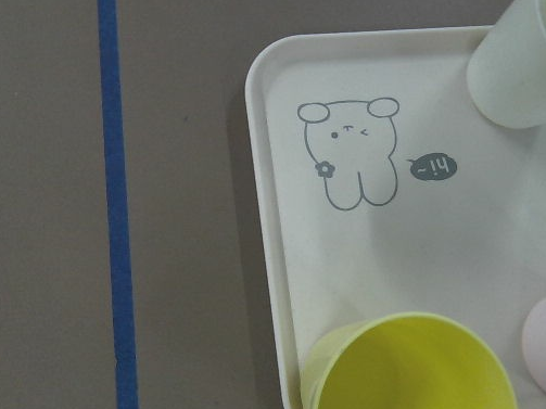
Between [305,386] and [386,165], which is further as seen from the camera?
[386,165]

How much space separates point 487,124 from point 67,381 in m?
0.265

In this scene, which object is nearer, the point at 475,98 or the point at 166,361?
the point at 166,361

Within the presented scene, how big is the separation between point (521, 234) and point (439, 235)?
0.050 m

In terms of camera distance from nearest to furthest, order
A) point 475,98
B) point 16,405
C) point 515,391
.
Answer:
point 16,405, point 515,391, point 475,98

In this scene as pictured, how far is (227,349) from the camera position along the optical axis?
0.838ft

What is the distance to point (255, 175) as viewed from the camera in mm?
260

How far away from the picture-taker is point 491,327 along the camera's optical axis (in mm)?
273

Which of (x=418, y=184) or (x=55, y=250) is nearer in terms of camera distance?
(x=55, y=250)

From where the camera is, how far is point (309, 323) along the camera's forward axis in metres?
0.261

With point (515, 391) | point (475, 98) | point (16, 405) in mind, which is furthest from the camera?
point (475, 98)

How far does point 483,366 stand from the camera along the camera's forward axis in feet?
0.683

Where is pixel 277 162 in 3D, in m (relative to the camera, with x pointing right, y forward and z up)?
(0.002, 0.273, 0.023)

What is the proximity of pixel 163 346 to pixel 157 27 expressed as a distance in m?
0.171

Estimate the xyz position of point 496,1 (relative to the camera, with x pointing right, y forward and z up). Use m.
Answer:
(0.141, 0.311, 0.128)

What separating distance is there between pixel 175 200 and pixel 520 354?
0.666 ft

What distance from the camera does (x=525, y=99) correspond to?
0.253 m

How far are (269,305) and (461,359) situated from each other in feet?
0.313

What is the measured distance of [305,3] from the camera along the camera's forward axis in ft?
0.964

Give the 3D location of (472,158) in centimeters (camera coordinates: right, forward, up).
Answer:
(11.6, 28.9, 2.6)

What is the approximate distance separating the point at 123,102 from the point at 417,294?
0.188m

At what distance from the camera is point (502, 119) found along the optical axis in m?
0.287

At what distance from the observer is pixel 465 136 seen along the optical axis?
29.1 centimetres
